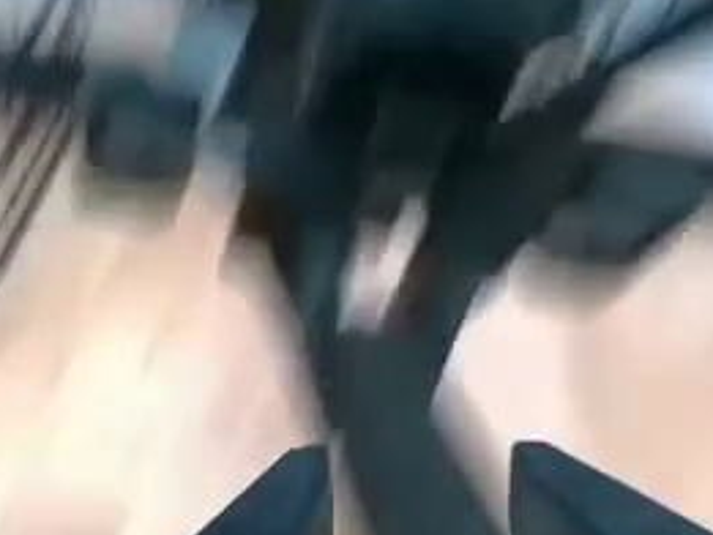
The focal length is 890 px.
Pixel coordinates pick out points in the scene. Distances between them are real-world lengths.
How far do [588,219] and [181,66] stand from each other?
5.32 inches

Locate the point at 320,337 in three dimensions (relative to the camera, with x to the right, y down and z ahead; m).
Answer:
(-0.010, 0.019, 0.241)

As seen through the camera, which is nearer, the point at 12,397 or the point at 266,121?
the point at 266,121

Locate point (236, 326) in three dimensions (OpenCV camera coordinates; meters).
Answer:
(-0.058, 0.029, 0.428)

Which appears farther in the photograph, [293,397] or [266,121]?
[293,397]

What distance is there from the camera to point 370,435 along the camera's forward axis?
230mm

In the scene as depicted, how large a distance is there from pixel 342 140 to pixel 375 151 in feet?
0.035

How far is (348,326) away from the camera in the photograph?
24.2cm

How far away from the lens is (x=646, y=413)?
0.413m

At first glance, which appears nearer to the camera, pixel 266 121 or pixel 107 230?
pixel 266 121

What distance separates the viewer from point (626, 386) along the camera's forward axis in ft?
1.397

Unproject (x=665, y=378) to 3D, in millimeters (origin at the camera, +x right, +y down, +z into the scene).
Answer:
(151, 55, 434)

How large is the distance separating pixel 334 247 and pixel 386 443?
57 mm

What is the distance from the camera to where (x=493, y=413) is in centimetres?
40.2

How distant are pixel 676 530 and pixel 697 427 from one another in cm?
36.1

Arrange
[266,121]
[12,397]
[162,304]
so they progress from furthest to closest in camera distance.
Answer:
[162,304] → [12,397] → [266,121]

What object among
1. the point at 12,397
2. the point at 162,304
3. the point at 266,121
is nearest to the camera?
the point at 266,121

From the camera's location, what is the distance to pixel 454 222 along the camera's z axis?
0.255 metres

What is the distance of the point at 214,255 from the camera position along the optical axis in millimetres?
466

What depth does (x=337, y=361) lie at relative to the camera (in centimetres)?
23.7

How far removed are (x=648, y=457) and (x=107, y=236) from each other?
291 millimetres

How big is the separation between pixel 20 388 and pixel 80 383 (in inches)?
1.01

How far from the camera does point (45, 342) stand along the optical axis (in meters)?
0.406
